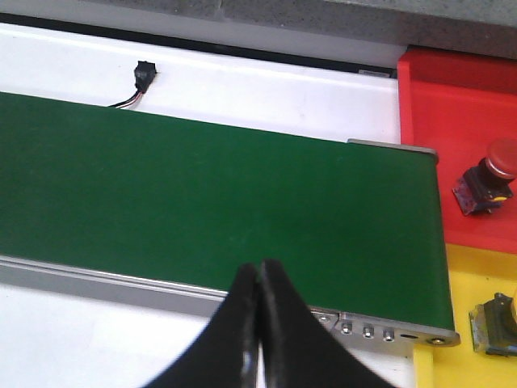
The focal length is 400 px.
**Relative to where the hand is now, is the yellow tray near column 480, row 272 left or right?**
Right

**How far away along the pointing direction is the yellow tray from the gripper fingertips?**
8.2 inches

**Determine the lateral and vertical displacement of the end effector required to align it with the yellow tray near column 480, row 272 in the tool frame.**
Right by 7.6 inches, then down by 5.0 inches

